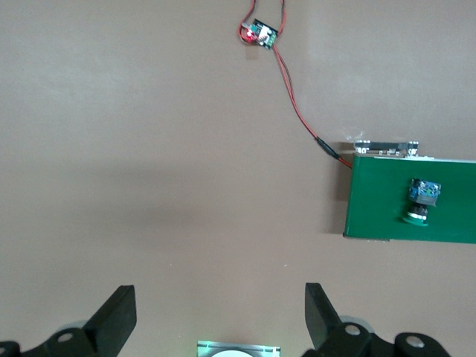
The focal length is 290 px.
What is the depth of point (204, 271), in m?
0.63
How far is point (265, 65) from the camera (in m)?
0.54
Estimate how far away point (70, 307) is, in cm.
67.2
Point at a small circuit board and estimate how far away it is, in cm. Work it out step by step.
Position in the image: (262, 35)
Edges: (242, 25), (274, 41)
Size in the image = √((274 - 242)² + (41 - 25)²) = 36 px
True size ≈ 6.4 cm
Depth = focal length · true size / size in the image = 290 · 6.4 / 36 = 51.6 cm
